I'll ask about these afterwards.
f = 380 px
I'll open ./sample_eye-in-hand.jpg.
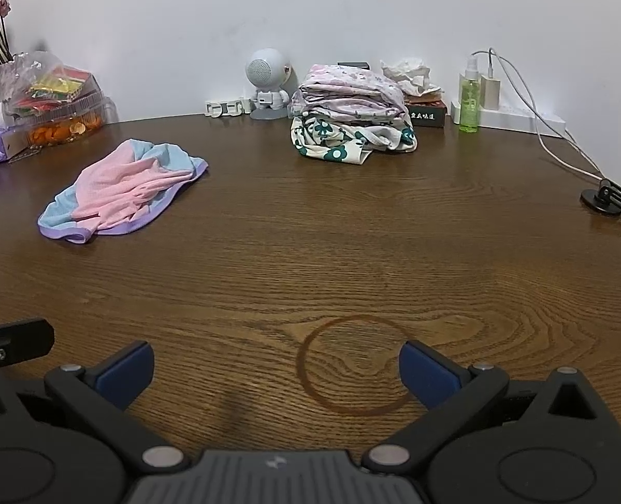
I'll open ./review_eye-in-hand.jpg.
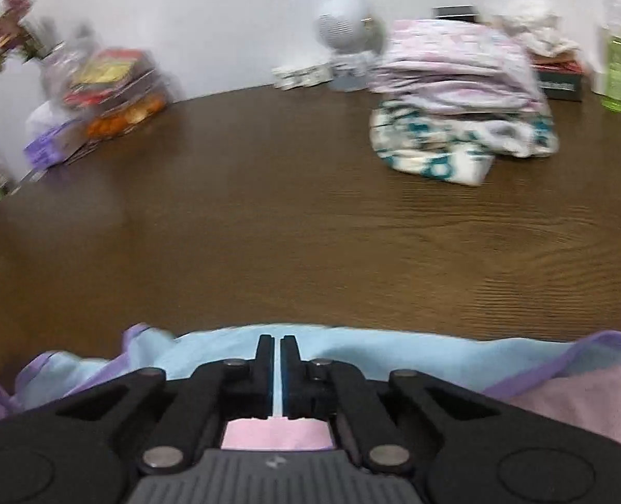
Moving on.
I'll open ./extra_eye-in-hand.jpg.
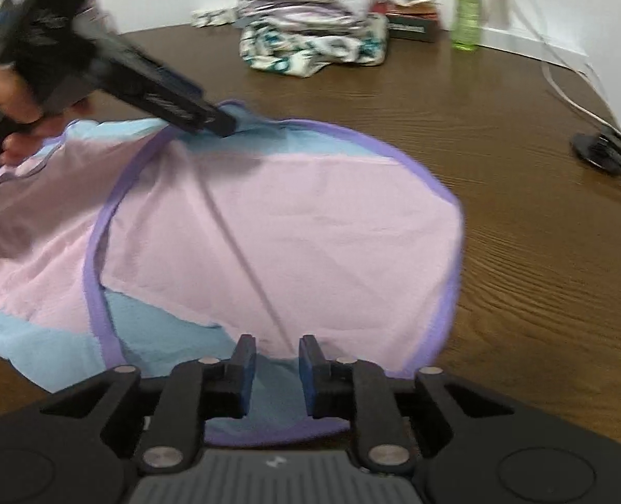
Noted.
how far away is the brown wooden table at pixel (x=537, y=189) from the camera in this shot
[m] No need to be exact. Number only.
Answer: 0.25
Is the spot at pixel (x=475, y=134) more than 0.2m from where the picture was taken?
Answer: yes
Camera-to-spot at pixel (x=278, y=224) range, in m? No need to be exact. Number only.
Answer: 0.23
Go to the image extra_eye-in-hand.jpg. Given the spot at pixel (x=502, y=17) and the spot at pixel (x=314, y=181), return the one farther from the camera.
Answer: spot at pixel (x=502, y=17)
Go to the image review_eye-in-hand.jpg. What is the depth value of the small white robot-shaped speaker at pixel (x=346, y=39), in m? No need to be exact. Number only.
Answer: 0.45
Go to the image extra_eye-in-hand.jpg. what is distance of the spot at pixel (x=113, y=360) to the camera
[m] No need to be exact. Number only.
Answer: 0.17
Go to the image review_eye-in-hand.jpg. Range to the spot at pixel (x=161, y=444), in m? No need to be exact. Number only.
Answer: 0.06
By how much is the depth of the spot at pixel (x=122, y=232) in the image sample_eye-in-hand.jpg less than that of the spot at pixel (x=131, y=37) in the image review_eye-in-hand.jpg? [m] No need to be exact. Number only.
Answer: 0.31
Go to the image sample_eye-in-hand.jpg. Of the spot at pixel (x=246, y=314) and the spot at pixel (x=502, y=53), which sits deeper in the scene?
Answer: spot at pixel (x=502, y=53)
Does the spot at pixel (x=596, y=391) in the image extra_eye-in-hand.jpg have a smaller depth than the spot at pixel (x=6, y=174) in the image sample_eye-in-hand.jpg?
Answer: yes
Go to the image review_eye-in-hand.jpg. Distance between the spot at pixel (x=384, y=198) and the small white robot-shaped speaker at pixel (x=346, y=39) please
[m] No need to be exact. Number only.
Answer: 0.28
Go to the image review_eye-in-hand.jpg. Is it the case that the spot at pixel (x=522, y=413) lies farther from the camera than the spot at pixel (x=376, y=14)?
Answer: no
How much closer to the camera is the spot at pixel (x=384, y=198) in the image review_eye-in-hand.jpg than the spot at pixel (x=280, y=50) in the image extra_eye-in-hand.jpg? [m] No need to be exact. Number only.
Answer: 0.10
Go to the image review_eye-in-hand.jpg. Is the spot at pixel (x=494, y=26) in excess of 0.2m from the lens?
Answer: yes
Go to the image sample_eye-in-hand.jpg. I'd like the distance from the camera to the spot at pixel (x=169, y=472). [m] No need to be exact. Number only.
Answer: 0.05
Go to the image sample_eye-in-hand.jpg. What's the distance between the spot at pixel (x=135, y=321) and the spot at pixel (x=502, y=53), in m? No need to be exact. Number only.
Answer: 0.69
